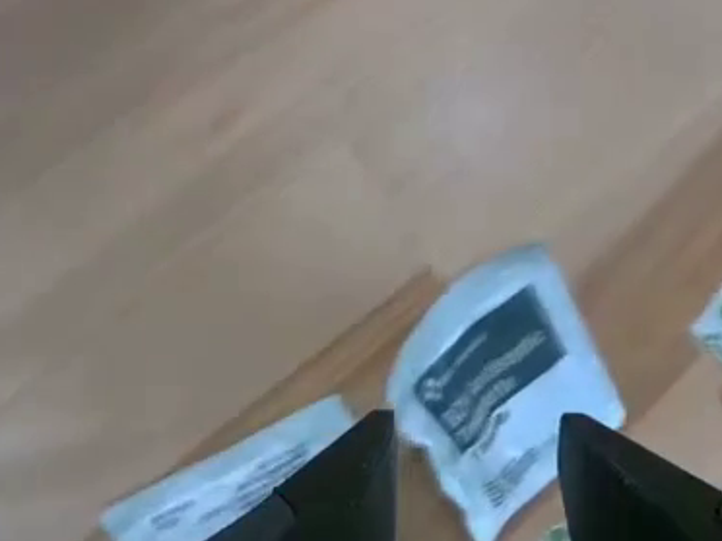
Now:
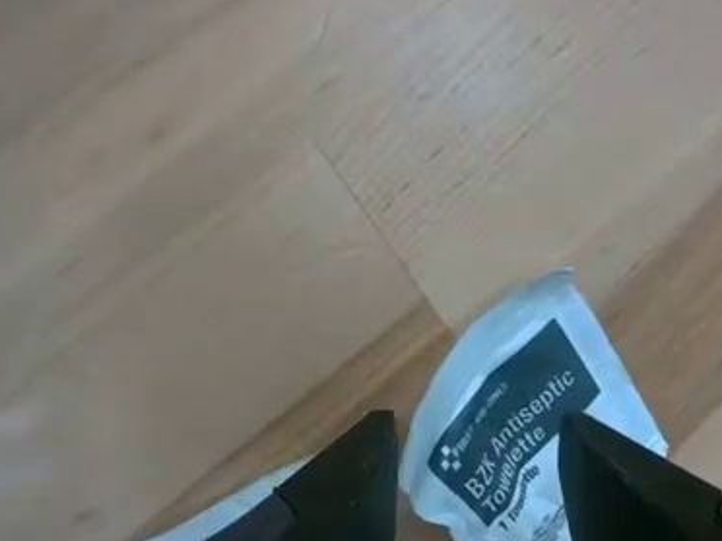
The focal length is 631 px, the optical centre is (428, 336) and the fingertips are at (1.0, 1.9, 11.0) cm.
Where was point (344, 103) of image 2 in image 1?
[371, 98]
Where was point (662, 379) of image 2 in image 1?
[628, 345]
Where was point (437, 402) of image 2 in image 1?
[424, 340]
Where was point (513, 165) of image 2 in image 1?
[506, 152]
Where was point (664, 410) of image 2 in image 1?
[629, 374]
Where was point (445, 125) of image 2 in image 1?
[449, 119]
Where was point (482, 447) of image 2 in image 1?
[461, 386]
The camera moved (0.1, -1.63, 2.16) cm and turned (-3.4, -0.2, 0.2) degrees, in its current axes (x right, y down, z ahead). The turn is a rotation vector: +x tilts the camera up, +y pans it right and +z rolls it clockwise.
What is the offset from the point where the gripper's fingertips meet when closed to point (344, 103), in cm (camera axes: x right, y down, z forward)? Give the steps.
Same point in image 1: (371, 98)
Lens distortion: small
With the camera's turn undone = (371, 98) rotated by (3.4, 0.2, -0.2) degrees = (371, 54)
Shift in y = 54 − 103 = -49 px
Pixels from centre = 54 − 336 = -282 px
Depth = (focal length × move down − pixels from centre × move ahead) ÷ shift = (631 × (-1.63) − (-282) × 2.16) ÷ (-49) = (-1028.53 − (-609.12)) ÷ (-49) = -419.41 ÷ (-49) = 8.6 cm
Right of the camera = (x − centre x) × depth ÷ focal length = (344 − 428) × 8.6 ÷ 631 = -1.1 cm
Down from the camera = (y − centre y) × depth ÷ focal length = (103 − 336) × 8.6 ÷ 631 = -3.2 cm
From the fingertips = (right, down, depth) − fingertips = (-1.1, -3.2, 8.6) − (1.0, 1.9, 11.0) = (-2.1, -5.1, -2.4) cm
If I closed now, would that point be between the fingertips? no
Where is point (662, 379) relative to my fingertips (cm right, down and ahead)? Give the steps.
Same point in image 1: (628, 345)
Lens distortion: small
With the camera's turn undone = (628, 345) rotated by (3.4, 0.2, -0.2) degrees = (631, 307)
Shift in y = 307 − 379 = -72 px
Pixels from centre = 307 − 336 = -29 px
Depth = (focal length × move down − pixels from centre × move ahead) ÷ shift = (631 × (-1.63) − (-29) × 2.16) ÷ (-72) = (-1028.53 − (-62.64)) ÷ (-72) = -965.89 ÷ (-72) = 13.4 cm
Right of the camera = (x − centre x) × depth ÷ focal length = (662 − 428) × 13.4 ÷ 631 = 5.0 cm
Down from the camera = (y − centre y) × depth ÷ focal length = (379 − 336) × 13.4 ÷ 631 = 0.9 cm
From the fingertips = (right, down, depth) − fingertips = (5.0, 0.9, 13.4) − (1.0, 1.9, 11.0) = (4.0, -1.0, 2.4) cm
If I closed now, would that point be between the fingertips? no
